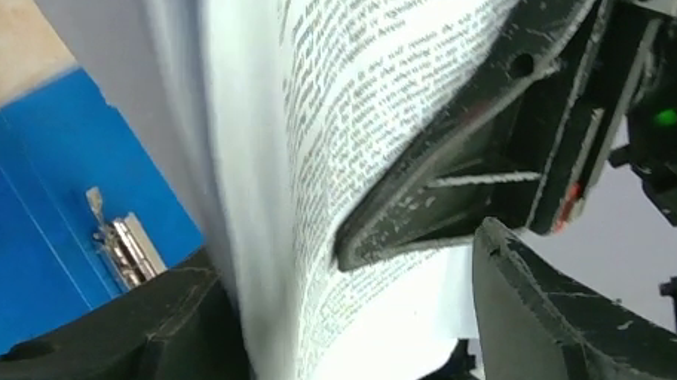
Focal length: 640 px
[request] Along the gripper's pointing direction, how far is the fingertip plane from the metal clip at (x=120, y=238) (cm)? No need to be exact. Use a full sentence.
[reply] Depth-wise, along the approach, the metal clip at (x=120, y=238) lies in front of the fingers by 16 cm.
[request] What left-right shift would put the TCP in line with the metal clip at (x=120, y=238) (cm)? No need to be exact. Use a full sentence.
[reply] I need to move sideways to line up with the metal clip at (x=120, y=238), and the move is 17 cm to the left.
